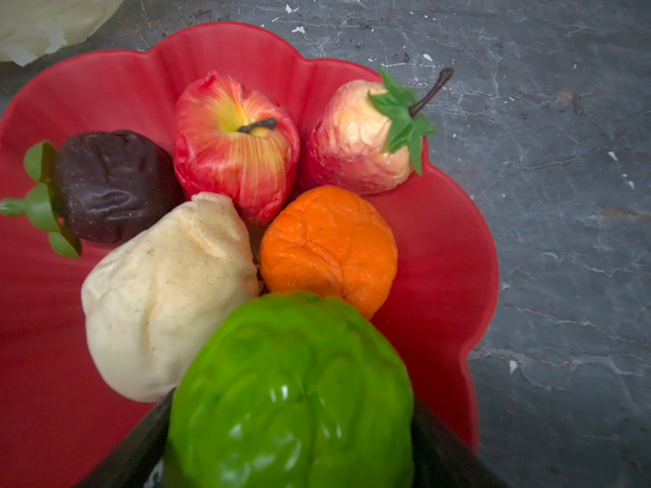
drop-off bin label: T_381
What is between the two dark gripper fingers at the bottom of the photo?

the shiny green fruit

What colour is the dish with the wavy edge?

The dish is red.

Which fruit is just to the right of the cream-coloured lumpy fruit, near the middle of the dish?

the orange wrinkled fruit

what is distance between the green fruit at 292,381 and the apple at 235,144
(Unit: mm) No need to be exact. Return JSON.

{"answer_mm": 90}

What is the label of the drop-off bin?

T_381

